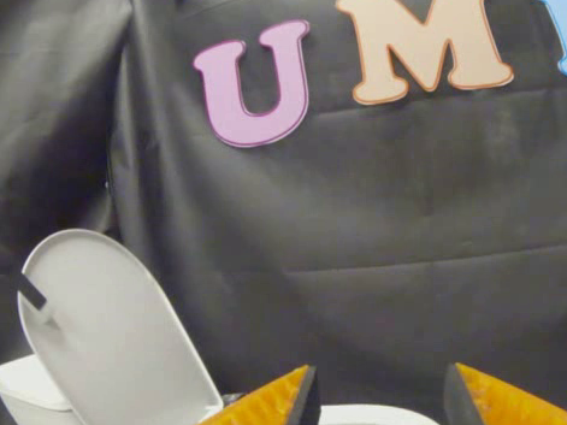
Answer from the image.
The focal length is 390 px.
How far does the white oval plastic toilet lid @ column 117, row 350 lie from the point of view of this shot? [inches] about 22.0 in
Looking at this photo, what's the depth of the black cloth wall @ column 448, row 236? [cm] about 72.5 cm
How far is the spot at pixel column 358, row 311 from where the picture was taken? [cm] about 77.9 cm
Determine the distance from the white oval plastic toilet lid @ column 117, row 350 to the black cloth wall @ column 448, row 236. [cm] about 66.8 cm
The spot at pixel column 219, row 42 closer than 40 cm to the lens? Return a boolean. false
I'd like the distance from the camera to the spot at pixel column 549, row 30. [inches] about 26.0 in
